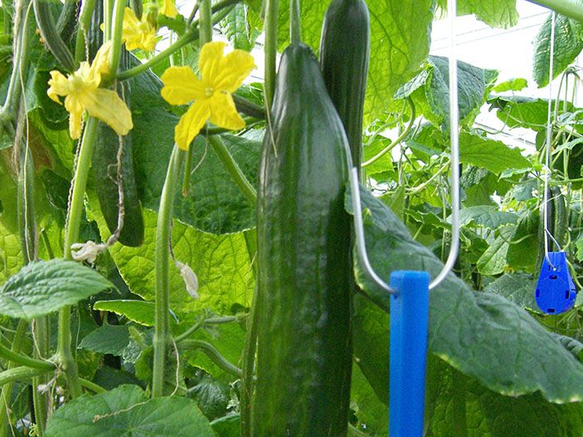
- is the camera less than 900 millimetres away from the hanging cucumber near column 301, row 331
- yes
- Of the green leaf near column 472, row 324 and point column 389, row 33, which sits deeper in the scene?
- point column 389, row 33
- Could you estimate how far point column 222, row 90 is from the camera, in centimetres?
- approx. 62.4 centimetres
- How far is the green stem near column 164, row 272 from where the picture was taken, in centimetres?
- approx. 69.1 centimetres
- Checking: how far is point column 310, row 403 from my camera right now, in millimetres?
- approx. 638 millimetres
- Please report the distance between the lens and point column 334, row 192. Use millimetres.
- approx. 627 millimetres
